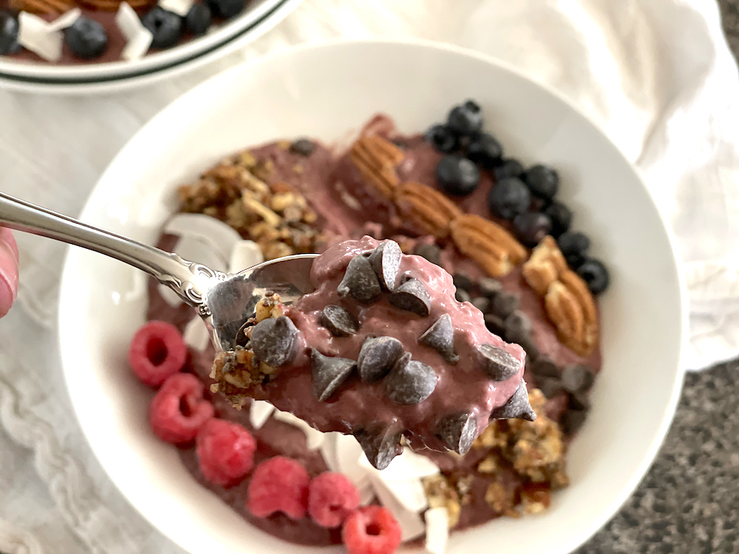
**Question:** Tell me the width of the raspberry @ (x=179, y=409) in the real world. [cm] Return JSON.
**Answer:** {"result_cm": 2.0}

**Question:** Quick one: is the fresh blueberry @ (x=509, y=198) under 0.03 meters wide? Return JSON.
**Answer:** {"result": true}

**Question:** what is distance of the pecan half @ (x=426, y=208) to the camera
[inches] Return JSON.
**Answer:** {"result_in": 10.5}

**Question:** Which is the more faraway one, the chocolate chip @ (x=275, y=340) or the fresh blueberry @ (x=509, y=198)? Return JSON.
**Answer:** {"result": "fresh blueberry"}

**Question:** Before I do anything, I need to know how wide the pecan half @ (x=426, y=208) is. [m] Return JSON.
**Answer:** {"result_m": 0.013}

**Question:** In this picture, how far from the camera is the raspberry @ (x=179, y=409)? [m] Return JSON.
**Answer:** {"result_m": 0.241}

